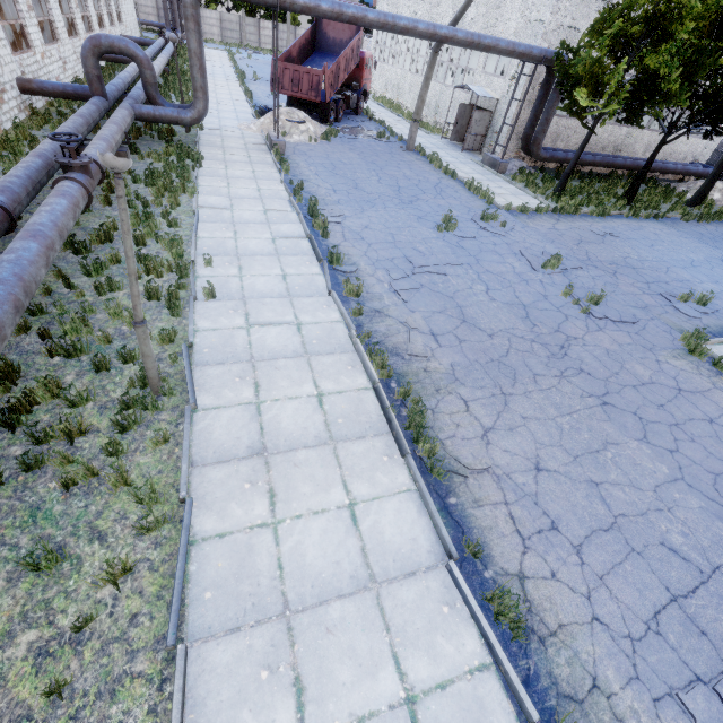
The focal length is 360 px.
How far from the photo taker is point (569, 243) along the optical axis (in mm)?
13609

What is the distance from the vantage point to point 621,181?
2267cm

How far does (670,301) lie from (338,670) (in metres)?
13.2

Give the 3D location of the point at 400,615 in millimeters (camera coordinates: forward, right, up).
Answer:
(4004, 432, -2809)

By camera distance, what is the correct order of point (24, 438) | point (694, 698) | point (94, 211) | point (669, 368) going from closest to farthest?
point (694, 698) → point (24, 438) → point (669, 368) → point (94, 211)

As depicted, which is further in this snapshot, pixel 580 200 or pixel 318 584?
pixel 580 200

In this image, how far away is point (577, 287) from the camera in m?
10.8

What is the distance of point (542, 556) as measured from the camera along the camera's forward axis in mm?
4723

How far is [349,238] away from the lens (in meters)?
11.0

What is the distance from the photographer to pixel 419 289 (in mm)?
9359

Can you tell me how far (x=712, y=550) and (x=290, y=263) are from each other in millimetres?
9563

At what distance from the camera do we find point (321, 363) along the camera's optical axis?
22.3 feet

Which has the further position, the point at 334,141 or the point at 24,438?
the point at 334,141

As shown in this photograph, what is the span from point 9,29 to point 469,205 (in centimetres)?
2194

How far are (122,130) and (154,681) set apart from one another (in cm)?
1497

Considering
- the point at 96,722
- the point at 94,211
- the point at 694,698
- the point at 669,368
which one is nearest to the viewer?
the point at 96,722

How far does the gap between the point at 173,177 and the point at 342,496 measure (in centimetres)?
1278

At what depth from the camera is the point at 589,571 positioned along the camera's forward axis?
15.3 feet

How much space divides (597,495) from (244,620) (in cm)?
519

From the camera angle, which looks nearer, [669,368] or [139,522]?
[139,522]

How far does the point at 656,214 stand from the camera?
58.7 ft

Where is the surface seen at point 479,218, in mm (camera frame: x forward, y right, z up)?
(14062, 4592, 5559)

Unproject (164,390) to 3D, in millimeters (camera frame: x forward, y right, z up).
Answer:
(5562, -3033, -443)
